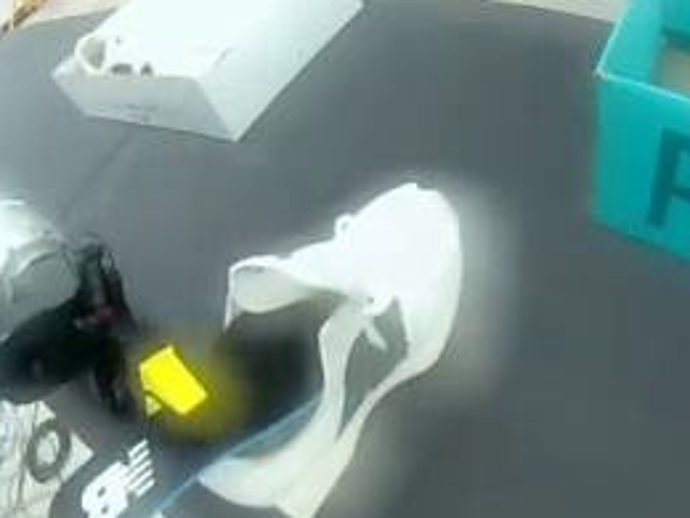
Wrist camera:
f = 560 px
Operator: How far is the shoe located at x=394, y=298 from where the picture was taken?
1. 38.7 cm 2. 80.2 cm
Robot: 1.
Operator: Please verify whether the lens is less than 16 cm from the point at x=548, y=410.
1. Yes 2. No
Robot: 2.
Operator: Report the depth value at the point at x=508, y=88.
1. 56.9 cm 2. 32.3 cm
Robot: 1.
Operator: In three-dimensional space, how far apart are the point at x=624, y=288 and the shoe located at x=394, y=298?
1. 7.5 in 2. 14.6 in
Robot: 1.
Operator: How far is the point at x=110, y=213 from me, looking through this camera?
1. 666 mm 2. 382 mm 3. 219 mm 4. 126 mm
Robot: 1.
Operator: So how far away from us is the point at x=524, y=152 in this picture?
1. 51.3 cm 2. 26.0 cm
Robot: 1.
